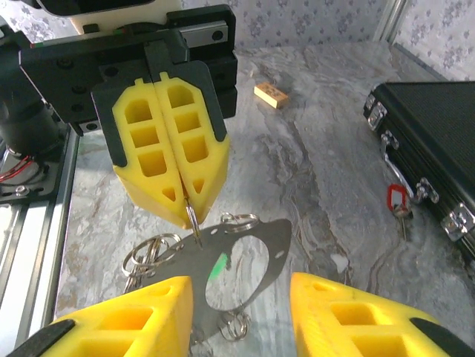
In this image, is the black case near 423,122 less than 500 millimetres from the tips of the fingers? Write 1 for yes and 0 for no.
1

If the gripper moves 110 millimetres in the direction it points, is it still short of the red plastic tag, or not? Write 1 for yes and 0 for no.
1

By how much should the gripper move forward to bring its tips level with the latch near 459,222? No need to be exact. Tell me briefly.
Around 193 millimetres forward.

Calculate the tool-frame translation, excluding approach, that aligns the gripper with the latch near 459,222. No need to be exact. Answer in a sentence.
In gripper coordinates, pointing the fingers straight at the latch near 459,222 calls for a shift of 241 millimetres to the right and 105 millimetres down.

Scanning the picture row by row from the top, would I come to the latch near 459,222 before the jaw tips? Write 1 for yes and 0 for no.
1.

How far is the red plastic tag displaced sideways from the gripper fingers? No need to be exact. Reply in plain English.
Roughly 212 millimetres to the right for the red plastic tag.

